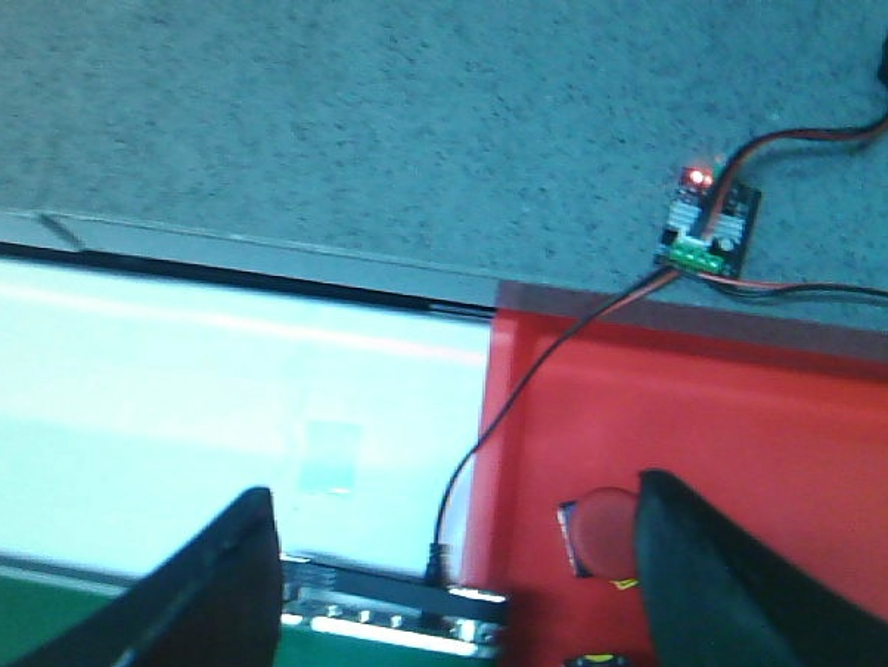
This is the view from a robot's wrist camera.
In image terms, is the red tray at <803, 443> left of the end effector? no
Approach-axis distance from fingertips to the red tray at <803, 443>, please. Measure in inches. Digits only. 9.5
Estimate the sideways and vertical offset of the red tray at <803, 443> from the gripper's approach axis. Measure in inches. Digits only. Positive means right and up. 7.1, -4.5
